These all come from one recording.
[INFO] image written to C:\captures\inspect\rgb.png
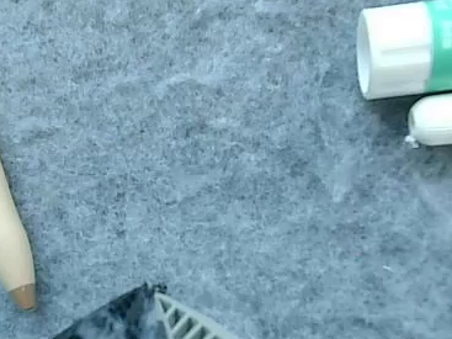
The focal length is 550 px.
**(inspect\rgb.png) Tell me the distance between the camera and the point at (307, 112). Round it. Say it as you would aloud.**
Thirteen centimetres.

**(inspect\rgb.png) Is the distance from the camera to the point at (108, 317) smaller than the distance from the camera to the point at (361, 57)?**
Yes.

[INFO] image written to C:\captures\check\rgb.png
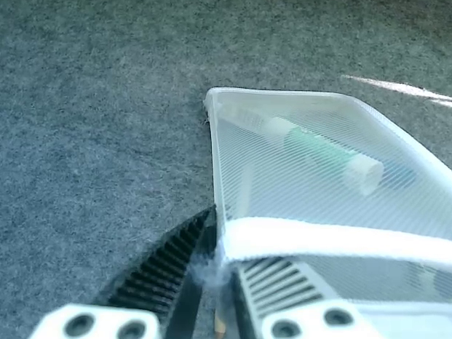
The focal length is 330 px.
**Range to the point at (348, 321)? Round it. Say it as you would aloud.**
Seven centimetres.

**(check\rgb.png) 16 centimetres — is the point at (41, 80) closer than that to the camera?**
No.

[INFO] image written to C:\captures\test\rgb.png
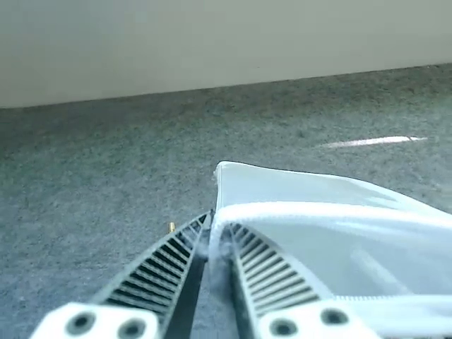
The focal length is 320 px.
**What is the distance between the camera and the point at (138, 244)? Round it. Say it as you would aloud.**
Thirty centimetres.

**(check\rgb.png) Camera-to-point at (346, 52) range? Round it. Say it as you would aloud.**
Thirty centimetres.

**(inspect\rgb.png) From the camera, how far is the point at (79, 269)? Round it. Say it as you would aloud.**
Thirteen centimetres.

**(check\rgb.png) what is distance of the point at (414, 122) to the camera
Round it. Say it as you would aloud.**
Twenty-eight centimetres.

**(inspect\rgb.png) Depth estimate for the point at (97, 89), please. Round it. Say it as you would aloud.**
Fourteen centimetres.

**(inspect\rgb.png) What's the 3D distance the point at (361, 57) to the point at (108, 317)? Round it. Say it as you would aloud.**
Eight centimetres.

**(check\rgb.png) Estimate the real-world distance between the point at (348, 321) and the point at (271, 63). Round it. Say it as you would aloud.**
Twenty-five centimetres.

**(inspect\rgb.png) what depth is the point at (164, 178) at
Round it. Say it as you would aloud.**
Fourteen centimetres.

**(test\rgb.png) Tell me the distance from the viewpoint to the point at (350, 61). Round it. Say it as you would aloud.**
Forty-eight centimetres.

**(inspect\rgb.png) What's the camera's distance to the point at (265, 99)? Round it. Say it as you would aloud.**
Fourteen centimetres.

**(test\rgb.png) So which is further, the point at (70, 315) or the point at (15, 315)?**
The point at (15, 315).

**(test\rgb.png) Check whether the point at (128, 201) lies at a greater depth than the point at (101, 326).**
Yes.

